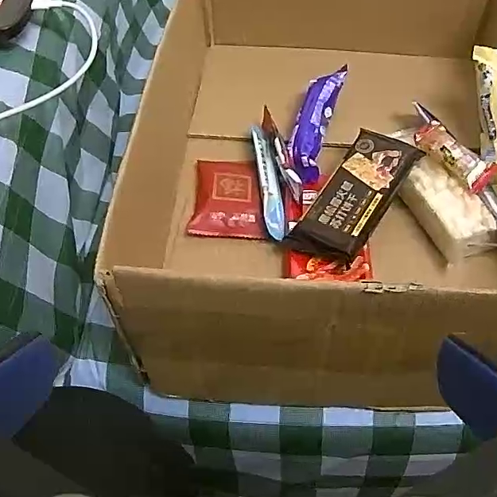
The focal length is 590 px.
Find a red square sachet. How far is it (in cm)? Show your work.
Pixel: (224, 196)
Endpoints: (195, 200), (260, 200)
Size in pixels = 260 - 195 = 65 px
Real size ≈ 4.8 cm
Distance = focal length · real size / size in pixels = 590 · 4.8 / 65 = 43.6 cm
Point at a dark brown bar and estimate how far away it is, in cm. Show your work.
Pixel: (358, 192)
Endpoints: (329, 179), (384, 216)
Size in pixels = √((384 - 329)² + (216 - 179)²) = 66 px
Real size ≈ 4.7 cm
Distance = focal length · real size / size in pixels = 590 · 4.7 / 66 = 42.0 cm
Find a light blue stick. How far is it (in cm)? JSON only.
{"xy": [270, 188], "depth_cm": 42.7}
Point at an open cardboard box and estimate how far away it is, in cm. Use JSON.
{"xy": [346, 324], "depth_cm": 29.2}
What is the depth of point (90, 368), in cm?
39.1
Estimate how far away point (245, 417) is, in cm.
37.2
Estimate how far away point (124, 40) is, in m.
0.573
